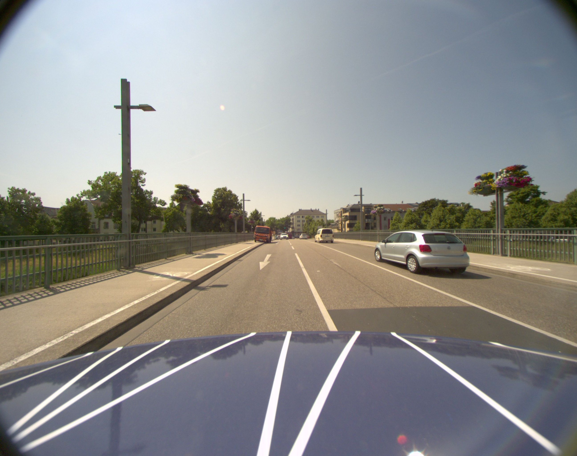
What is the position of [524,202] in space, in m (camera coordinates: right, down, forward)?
(61.85, -7.24, 53.28)

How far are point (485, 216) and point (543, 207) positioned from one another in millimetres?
16162

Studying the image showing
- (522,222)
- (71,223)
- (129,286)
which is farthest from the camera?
(71,223)

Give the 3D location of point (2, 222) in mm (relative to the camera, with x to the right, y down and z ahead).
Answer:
(-71282, -1917, 50364)

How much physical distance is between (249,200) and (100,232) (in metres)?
63.9

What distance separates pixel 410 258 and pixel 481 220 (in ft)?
187

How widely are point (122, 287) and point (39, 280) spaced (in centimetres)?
159

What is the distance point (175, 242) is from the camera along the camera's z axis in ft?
35.5

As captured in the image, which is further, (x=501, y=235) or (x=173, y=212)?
(x=173, y=212)

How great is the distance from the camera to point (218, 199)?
191 feet

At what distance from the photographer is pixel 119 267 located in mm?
7184

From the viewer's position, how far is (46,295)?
4.90m

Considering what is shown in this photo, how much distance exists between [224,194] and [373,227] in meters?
51.4

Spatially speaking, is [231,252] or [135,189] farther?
[135,189]

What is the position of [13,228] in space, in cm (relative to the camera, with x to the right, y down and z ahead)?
(-6672, -35, 4897)

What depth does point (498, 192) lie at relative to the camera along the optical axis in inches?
377

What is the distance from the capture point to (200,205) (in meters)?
12.9

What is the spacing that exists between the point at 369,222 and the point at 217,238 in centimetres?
6434

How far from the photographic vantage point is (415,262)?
6439 millimetres

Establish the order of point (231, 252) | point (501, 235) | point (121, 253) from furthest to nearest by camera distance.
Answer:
1. point (231, 252)
2. point (501, 235)
3. point (121, 253)

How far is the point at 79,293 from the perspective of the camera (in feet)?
16.7

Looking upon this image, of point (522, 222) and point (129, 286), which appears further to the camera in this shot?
point (522, 222)

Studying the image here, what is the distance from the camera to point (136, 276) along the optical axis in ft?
22.6
